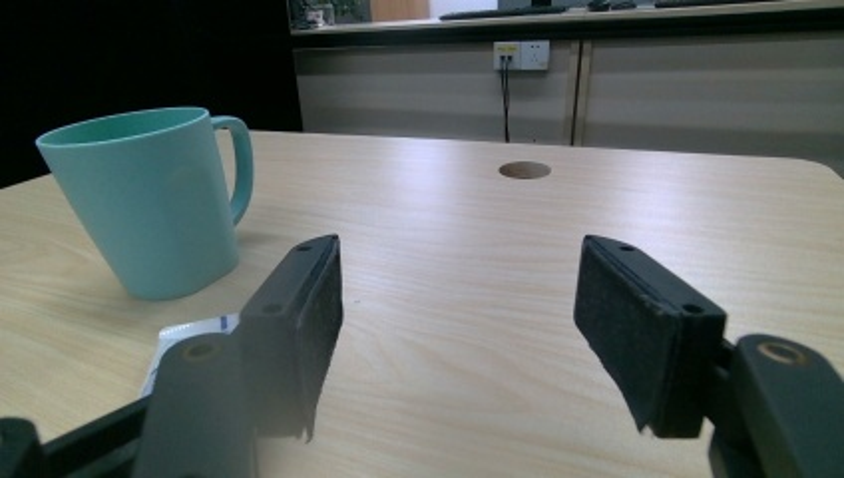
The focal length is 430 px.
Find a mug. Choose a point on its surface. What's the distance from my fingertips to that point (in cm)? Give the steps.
Where the fingertips would meet: at (455, 263), depth ≈ 11.2 cm
Mug: at (132, 162), depth ≈ 21.8 cm
Ahead = object depth - fingertip depth = 21.8 - 11.2 = 10.6 cm
Right of the fingertips ≈ -15.6 cm
Down from the fingertips ≈ -4.5 cm
Distance = √(ahead² + right² + down²) = √(10.6² + (-15.6)² + (-4.5)²) = 19.4 cm
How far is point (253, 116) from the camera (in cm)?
119.7
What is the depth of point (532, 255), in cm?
27.9
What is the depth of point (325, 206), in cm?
37.7
